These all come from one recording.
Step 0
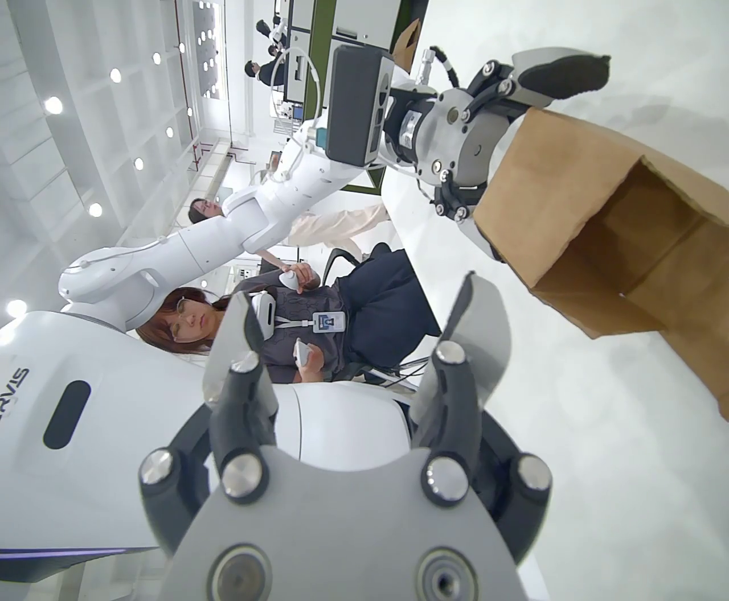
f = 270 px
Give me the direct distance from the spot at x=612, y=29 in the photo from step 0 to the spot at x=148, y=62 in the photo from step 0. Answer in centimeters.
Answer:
724.1 cm.
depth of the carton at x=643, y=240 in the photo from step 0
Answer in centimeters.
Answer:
15.5 cm.
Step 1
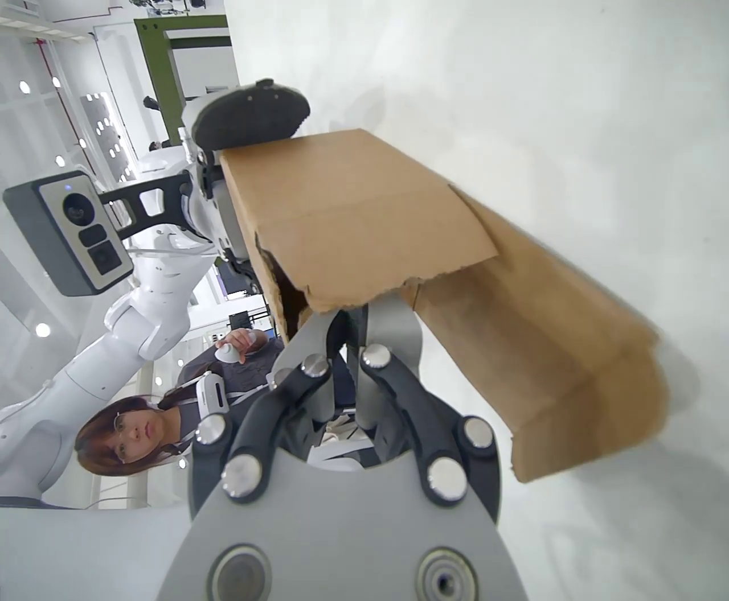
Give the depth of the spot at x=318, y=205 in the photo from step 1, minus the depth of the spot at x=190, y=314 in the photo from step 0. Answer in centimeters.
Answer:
-75.6 cm.
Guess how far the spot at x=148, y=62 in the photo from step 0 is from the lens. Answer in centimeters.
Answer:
464.5 cm.
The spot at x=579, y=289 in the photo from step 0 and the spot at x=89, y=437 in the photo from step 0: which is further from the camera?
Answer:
The spot at x=89, y=437 in the photo from step 0.
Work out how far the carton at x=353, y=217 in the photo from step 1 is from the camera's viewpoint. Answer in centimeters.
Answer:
9.5 cm.
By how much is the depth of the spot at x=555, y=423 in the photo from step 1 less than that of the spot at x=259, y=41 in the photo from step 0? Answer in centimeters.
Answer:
513.4 cm.
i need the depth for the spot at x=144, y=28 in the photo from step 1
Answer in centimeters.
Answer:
60.3 cm.
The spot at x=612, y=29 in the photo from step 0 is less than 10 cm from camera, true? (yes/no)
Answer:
No.
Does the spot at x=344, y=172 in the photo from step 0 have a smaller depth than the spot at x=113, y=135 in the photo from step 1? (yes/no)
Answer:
Yes.
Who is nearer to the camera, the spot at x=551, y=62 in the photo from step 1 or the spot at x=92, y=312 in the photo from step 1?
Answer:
The spot at x=551, y=62 in the photo from step 1.
